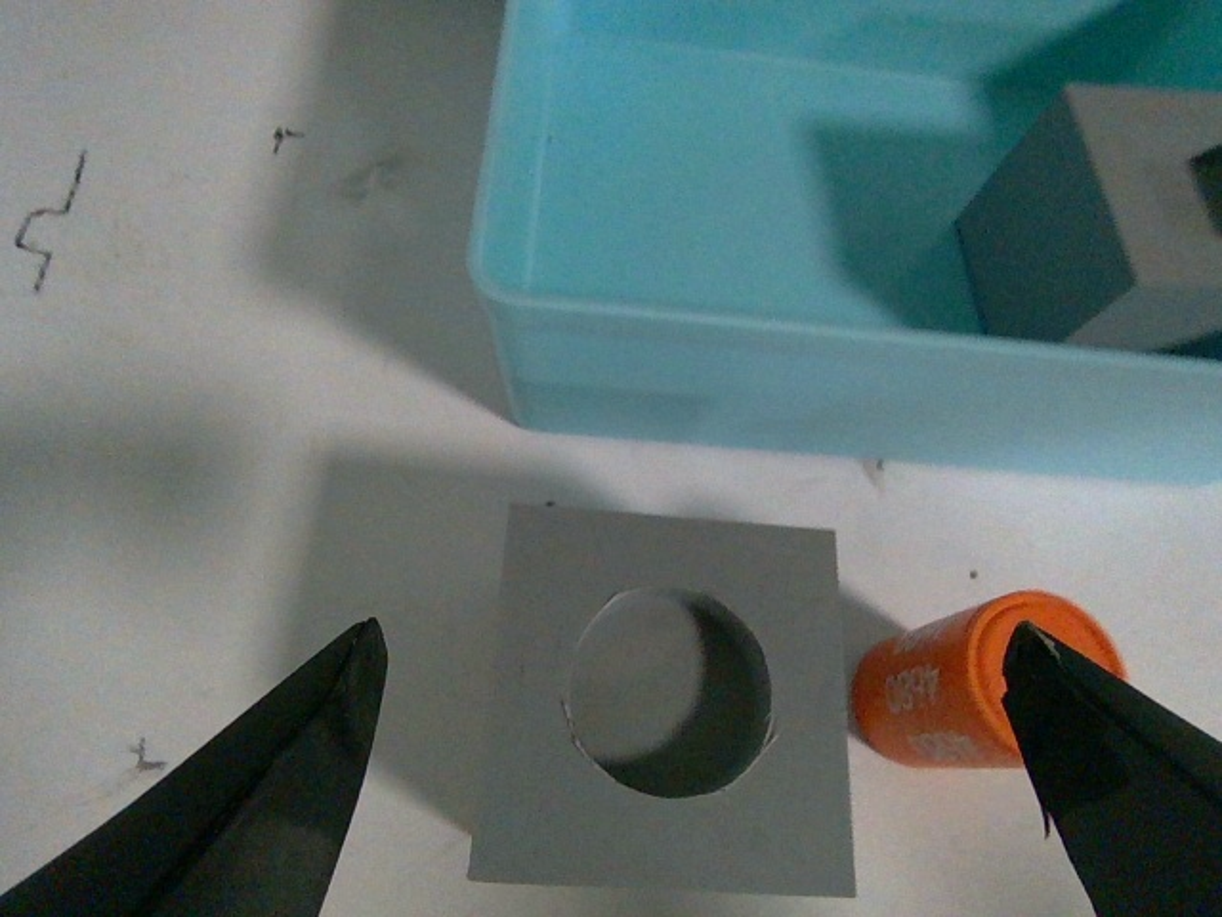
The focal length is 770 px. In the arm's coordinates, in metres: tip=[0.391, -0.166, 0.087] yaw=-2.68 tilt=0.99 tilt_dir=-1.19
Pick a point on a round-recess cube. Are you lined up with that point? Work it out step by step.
Round-recess cube: at (554, 763)
Going straight down, the gripper lands at: (590, 730)
Gap right in the image: about -0.010 m
Gap up in the image: about -0.009 m
Image right, in the arm's axes = (cos(yaw), sin(yaw)) = (cos(-2.68), sin(-2.68)) = (-0.895, -0.445)
Image up, in the arm's axes = (-sin(yaw), cos(yaw)) = (0.445, -0.895)
Move = gap right * image right + gap up * image up = -0.010 * (-0.895, -0.445) + (-0.009) * (0.445, -0.895) = (0.005, 0.013) m
Goal = tip + move = (0.391, -0.166) + (0.005, 0.013) = (0.396, -0.153) m
Distance to move = sqrt(0.005^2 + 0.013^2) = 0.014 m
Lined up (within 0.02 m)? 0.014 < 0.02, so yes
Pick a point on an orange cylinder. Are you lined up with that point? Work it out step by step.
Orange cylinder: at (948, 692)
Going straight down, the gripper lands at: (590, 730)
Gap right in the image: about 0.096 m
Gap up in the image: about 0.013 m
Image right, in the arm's axes = (cos(yaw), sin(yaw)) = (cos(-2.68), sin(-2.68)) = (-0.895, -0.445)
Image up, in the arm's axes = (-sin(yaw), cos(yaw)) = (0.445, -0.895)
Move = gap right * image right + gap up * image up = 0.096 * (-0.895, -0.445) + 0.013 * (0.445, -0.895) = (-0.080, -0.054) m
Goal = tip + move = (0.391, -0.166) + (-0.080, -0.054) = (0.311, -0.220) m
Distance to move = sqrt((-0.080)^2 + (-0.054)^2) = 0.097 m
Lined up (within 0.02 m)? 0.097 >= 0.02, so no
